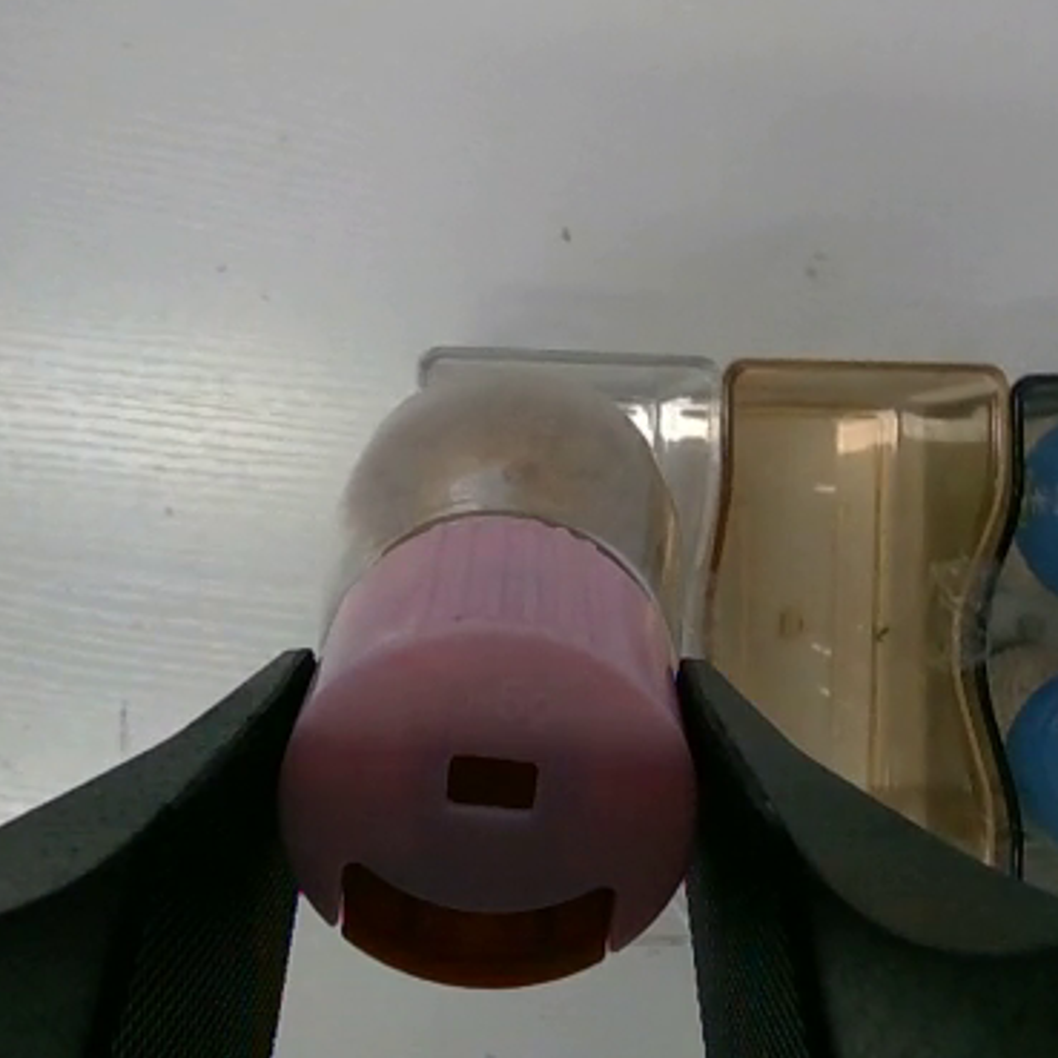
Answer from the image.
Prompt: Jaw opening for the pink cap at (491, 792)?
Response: I'd put it at 1.6 in.

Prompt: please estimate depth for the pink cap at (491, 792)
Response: About 4.5 in.

